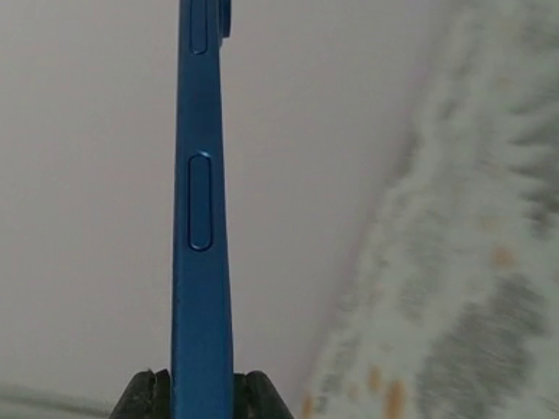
How far into the scene is the spot at pixel [77, 290], counting from the camera? Use centimetres. Tell me briefly.

About 54.4 centimetres.

What distance is the spot at pixel [100, 398] from the camera at? Use centimetres. Tell me briefly.

Roughly 60.4 centimetres from the viewpoint.

Tell me if the spot at pixel [463, 13] is nearer to the camera than 100 centimetres.

yes

So is the spot at pixel [199, 244] further from the camera than 3.5 centimetres, would you say?

yes

